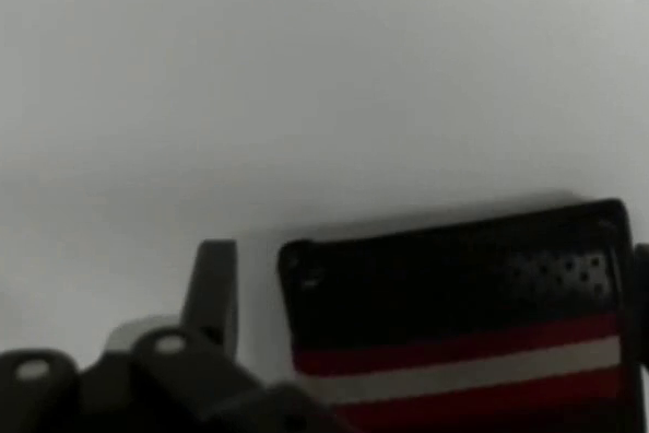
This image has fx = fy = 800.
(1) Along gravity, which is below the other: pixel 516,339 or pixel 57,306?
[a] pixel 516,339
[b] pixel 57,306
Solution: b
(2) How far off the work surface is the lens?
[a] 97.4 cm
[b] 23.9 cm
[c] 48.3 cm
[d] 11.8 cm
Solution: b
